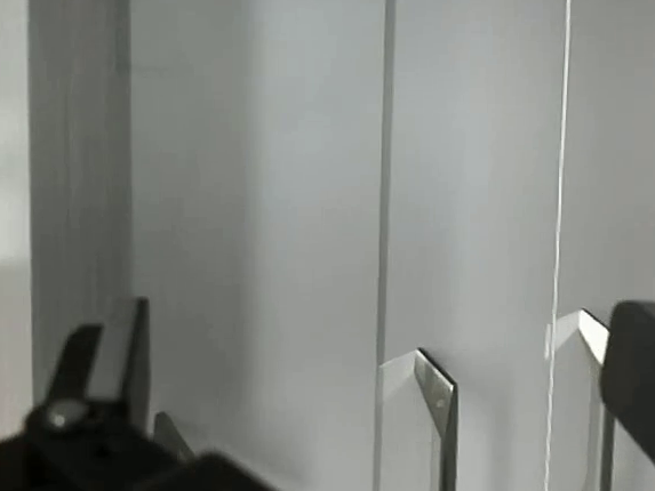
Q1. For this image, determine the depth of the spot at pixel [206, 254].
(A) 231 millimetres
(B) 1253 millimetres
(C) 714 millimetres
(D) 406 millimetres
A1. (D)

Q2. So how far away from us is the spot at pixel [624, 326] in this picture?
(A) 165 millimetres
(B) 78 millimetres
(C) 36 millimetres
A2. (A)

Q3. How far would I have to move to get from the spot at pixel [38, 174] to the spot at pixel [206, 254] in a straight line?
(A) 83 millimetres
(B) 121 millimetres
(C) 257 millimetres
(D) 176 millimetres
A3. (B)

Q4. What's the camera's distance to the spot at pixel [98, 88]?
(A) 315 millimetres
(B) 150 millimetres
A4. (A)

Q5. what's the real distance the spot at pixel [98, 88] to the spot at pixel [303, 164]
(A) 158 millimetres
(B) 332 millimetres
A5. (A)

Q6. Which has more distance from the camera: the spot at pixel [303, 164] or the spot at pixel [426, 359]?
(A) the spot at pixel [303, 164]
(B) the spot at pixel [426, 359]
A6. (B)

